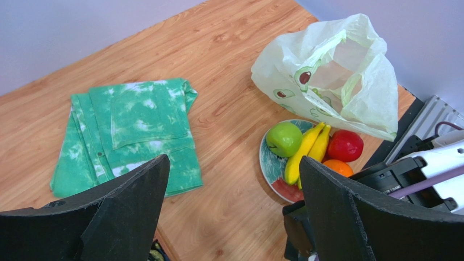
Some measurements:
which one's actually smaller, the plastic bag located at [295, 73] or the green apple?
green apple
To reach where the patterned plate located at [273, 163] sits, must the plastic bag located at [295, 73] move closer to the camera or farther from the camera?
farther
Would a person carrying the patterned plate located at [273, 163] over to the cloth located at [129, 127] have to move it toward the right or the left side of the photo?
left
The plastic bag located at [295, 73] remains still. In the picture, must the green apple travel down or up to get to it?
up
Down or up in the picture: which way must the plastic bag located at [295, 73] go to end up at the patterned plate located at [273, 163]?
down
